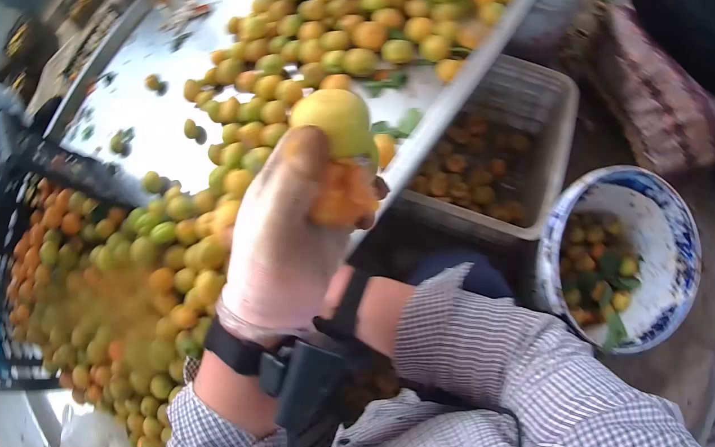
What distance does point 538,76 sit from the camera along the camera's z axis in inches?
23.70

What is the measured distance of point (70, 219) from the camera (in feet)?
1.674

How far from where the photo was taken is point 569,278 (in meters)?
0.655

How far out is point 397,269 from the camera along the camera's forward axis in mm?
779

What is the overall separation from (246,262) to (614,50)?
0.871m

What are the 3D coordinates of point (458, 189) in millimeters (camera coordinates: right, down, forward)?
(244, -80, 814)

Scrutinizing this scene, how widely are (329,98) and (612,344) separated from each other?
0.528 m

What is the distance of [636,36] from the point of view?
0.502 meters

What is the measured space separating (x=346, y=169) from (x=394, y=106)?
363 mm

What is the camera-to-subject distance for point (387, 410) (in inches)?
16.30

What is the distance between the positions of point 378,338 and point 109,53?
1072mm

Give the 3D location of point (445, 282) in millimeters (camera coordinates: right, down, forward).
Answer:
(79, 55, 308)

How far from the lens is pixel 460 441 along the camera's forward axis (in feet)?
0.786

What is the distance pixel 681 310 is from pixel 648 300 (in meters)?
0.131

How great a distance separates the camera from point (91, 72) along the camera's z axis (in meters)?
0.754

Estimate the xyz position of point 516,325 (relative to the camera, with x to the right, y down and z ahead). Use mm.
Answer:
(143, 96, 283)

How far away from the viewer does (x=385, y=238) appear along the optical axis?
791 mm
